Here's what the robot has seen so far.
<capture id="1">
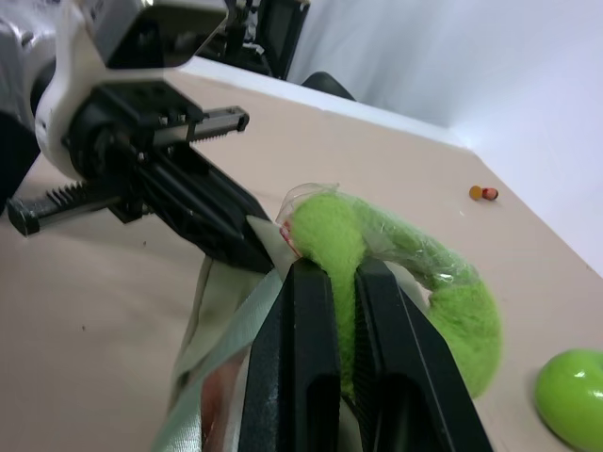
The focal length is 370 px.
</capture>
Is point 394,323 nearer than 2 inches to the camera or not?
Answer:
No
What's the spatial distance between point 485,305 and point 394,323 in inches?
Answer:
1.8 inches
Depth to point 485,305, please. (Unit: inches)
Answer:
3.9 inches
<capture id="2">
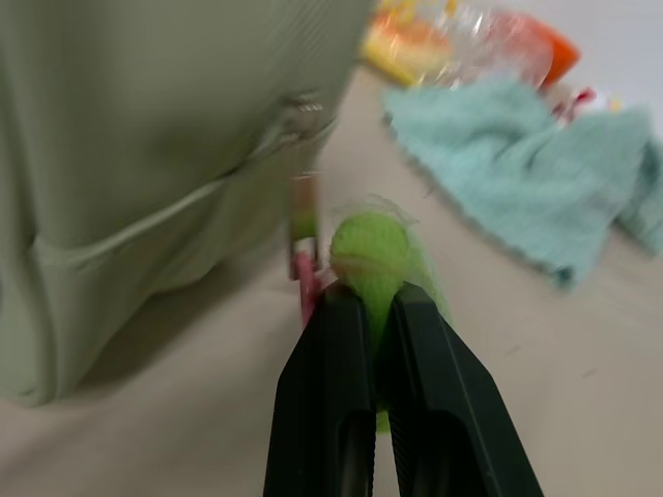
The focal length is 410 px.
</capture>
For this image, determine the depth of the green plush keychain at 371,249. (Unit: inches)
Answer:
3.2 inches
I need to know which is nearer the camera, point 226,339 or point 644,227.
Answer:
Point 226,339
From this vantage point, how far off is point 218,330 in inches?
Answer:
5.8 inches
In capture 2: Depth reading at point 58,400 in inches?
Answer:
4.5 inches
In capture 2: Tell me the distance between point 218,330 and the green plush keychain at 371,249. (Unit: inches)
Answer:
3.4 inches
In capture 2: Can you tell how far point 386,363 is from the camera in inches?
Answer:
3.0 inches
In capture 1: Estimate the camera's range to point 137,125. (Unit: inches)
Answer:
5.9 inches
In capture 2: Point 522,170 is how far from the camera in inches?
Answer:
11.3 inches
